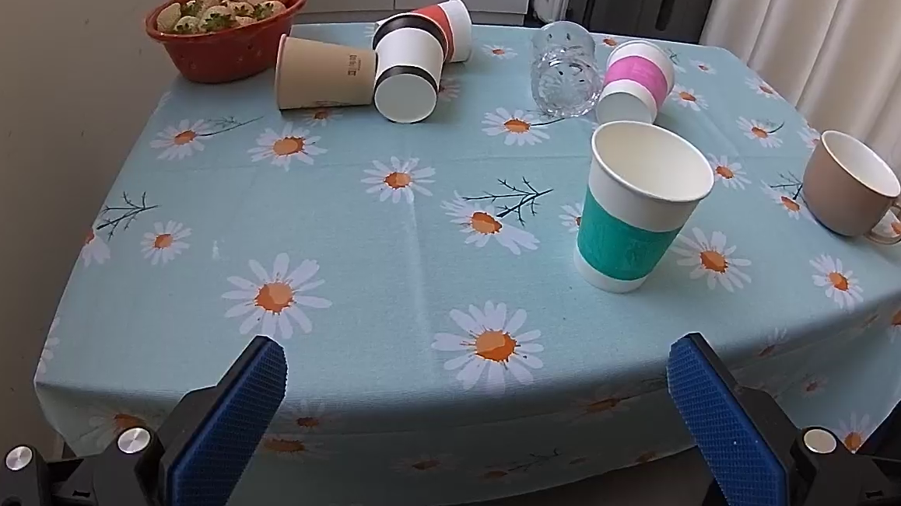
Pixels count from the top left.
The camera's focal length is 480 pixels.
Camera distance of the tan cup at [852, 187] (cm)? It's 33.8 cm away.
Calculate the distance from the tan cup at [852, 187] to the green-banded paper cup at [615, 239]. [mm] They're about 265 mm apart.
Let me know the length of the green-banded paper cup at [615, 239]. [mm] It's about 106 mm long.
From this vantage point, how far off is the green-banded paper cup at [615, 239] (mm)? The green-banded paper cup at [615, 239] sits about 273 mm away.
